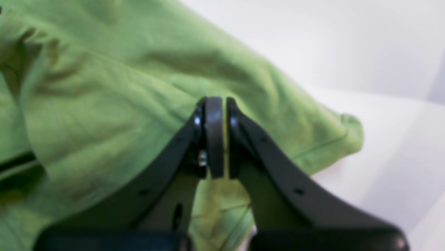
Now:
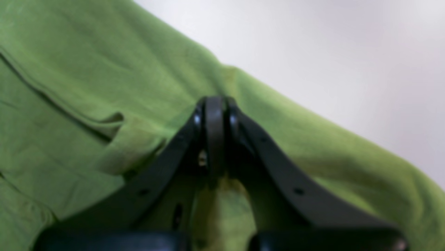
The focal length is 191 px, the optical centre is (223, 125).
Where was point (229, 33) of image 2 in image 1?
out of view
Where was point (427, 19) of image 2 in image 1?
out of view
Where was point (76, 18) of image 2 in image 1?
out of view
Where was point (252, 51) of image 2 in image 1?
out of view
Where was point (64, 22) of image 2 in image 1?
out of view
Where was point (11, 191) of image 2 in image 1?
out of view
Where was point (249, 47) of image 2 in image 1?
out of view
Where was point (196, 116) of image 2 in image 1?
on the gripper
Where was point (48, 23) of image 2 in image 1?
out of view
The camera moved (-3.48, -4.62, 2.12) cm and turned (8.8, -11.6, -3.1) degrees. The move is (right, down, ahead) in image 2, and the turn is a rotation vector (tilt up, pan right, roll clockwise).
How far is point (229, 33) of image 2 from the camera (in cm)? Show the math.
Same point in image 1: out of view, so can't triangulate
Estimated depth ~ 11.5 cm
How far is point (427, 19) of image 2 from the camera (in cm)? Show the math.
Same point in image 1: out of view, so can't triangulate
Estimated depth ~ 11.4 cm
